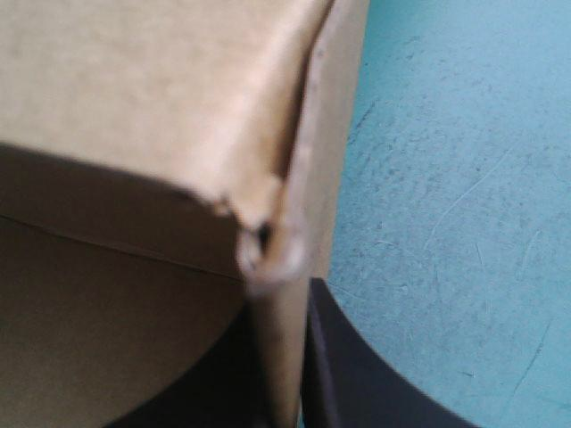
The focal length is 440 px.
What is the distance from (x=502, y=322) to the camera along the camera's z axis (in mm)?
226

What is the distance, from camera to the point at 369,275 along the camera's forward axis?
242 mm

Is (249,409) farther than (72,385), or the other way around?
(72,385)

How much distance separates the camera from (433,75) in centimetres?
32.1

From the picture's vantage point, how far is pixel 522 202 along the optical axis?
0.860ft

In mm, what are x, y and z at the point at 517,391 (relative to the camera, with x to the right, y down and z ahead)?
(109, 94, 209)

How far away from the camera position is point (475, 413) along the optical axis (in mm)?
205

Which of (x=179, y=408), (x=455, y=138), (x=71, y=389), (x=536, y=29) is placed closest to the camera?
(x=179, y=408)

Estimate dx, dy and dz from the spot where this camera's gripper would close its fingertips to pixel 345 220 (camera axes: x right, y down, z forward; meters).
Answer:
(0.035, -0.016, 0.138)

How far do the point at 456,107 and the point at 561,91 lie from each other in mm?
75

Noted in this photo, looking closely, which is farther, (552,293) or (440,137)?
(440,137)

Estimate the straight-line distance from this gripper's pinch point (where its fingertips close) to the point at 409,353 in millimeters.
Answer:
124

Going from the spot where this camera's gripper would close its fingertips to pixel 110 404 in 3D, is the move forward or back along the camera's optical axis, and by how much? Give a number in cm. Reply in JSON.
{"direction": "forward", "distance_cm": 8.4}

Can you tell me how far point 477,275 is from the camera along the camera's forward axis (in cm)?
24.0

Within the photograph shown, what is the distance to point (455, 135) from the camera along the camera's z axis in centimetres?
29.1

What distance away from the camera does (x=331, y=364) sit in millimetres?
79

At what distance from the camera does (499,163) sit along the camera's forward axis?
0.28 metres

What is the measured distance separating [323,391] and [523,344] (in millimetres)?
194

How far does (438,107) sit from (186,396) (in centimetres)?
28.1

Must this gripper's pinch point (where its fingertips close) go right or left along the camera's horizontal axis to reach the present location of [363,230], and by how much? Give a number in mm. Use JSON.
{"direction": "right", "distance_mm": 45}

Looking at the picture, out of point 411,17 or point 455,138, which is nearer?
point 455,138

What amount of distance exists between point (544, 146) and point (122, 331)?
0.890 feet

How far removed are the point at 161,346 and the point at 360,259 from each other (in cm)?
11.3

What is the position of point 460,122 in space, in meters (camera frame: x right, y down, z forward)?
(0.118, -0.047, 0.296)

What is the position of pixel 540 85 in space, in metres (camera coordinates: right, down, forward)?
(0.179, -0.076, 0.311)

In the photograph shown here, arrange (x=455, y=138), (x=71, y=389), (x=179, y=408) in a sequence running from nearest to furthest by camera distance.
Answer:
(x=179, y=408) → (x=71, y=389) → (x=455, y=138)

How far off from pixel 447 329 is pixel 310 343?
0.16 m
